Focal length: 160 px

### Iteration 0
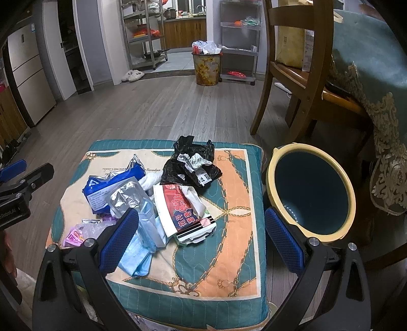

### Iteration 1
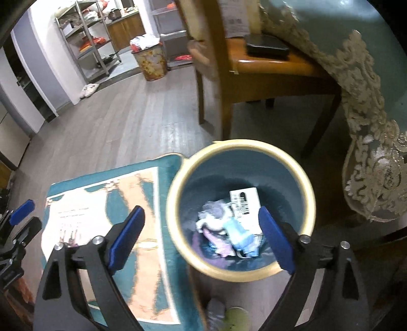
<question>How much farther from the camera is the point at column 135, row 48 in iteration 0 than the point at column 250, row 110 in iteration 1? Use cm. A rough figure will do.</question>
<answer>88 cm</answer>
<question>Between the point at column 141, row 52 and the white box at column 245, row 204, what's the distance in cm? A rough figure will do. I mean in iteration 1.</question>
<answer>Roughly 116 cm</answer>
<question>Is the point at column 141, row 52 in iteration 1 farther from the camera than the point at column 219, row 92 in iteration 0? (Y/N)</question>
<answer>N</answer>
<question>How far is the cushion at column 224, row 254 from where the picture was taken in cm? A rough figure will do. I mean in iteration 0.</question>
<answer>Roughly 23 cm</answer>
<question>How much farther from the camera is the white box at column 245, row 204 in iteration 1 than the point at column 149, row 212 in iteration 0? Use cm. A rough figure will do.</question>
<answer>19 cm</answer>
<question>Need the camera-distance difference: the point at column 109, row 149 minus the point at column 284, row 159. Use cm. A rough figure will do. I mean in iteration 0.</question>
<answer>Roughly 5 cm</answer>
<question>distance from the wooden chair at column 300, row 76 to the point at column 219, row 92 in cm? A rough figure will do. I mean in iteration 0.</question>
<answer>Roughly 86 cm</answer>
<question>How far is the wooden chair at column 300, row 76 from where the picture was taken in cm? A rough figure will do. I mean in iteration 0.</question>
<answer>Roughly 33 cm</answer>
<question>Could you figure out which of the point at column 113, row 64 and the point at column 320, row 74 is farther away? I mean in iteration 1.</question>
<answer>The point at column 113, row 64</answer>
